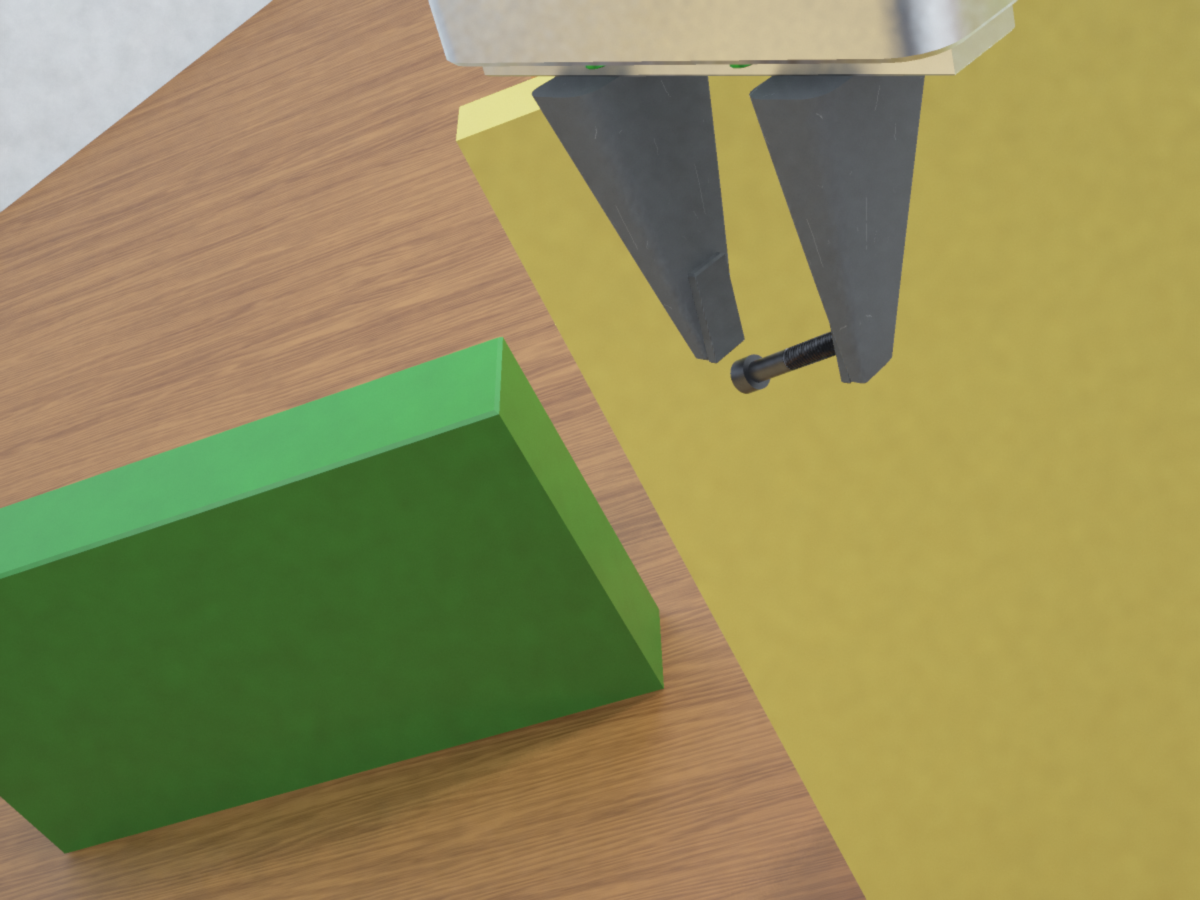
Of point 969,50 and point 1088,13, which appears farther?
point 1088,13

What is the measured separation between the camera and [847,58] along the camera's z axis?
0.816 ft

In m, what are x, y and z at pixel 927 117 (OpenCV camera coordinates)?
(0.095, -0.097, 0.453)

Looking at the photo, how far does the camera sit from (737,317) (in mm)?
334

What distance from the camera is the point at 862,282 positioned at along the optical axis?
0.29 m

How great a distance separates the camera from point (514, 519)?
1.69 meters

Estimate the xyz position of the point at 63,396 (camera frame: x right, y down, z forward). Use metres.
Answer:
(-1.036, -0.103, 3.008)

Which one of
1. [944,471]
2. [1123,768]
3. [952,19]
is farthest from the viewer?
[1123,768]

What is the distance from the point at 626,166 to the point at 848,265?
1.94 inches

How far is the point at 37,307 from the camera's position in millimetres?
3336

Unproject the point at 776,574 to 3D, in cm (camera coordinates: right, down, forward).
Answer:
(6.6, 4.6, 57.9)

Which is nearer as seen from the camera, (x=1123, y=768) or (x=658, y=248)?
(x=658, y=248)

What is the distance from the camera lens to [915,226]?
1.568 feet

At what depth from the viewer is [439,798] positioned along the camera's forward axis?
6.248ft

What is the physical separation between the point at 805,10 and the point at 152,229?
10.893 feet

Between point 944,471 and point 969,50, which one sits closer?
point 969,50

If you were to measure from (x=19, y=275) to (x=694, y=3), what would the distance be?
3.50 m

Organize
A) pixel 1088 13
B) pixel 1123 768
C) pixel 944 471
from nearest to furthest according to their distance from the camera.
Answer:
pixel 1088 13, pixel 944 471, pixel 1123 768

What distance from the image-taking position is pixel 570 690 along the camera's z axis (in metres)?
1.88

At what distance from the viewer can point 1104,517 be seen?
1.845ft

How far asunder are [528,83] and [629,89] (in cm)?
17.0

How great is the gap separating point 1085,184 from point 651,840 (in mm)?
1372

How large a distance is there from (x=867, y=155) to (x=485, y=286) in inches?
95.97
